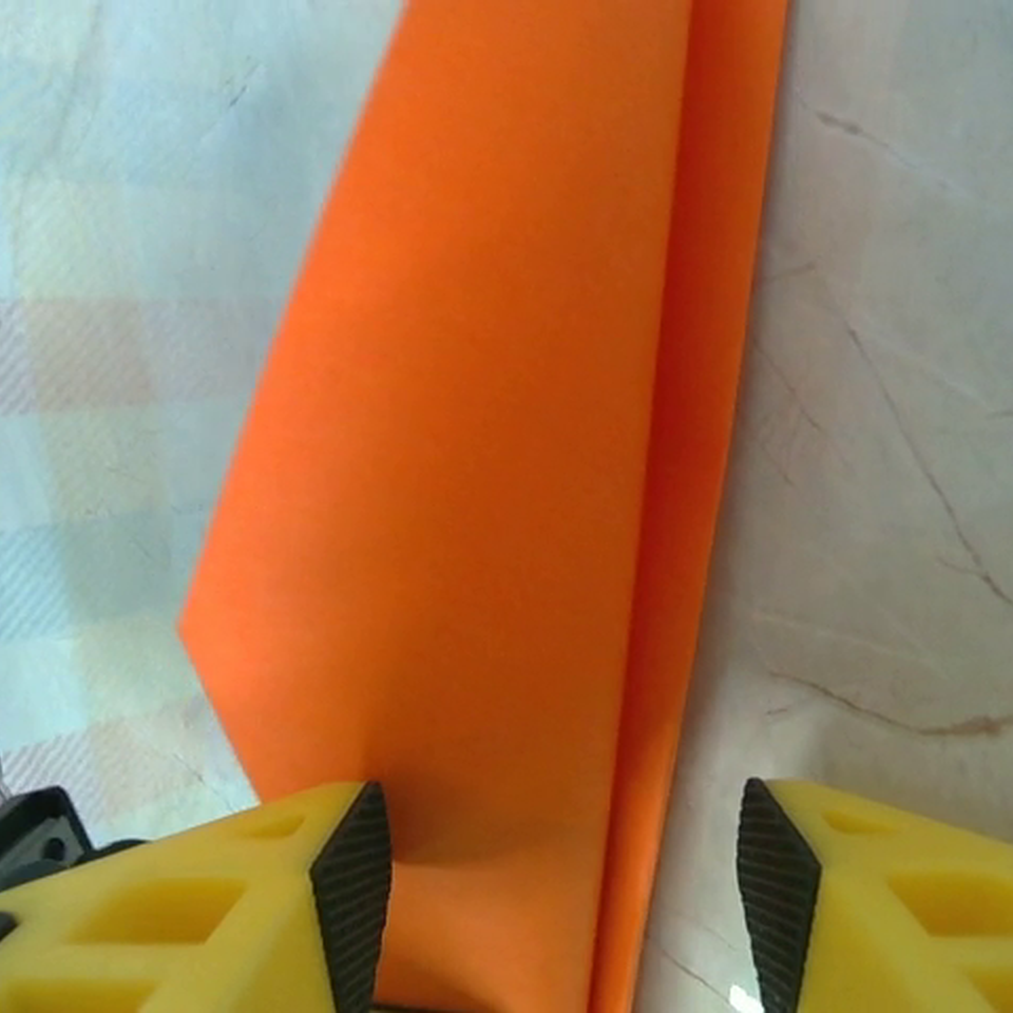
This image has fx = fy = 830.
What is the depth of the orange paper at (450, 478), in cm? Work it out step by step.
Physical span: about 5.4 cm
Endpoints: (241, 444), (712, 522)
Span in the image = sqrt((712 - 241)^2 + (522 - 444)^2) = 477 px
Depth = focal length * physical span / span in the image = 830 * 5.4 / 477 = 9.4 cm
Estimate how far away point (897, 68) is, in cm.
7.7
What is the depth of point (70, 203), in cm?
26.2
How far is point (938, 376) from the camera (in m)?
0.079
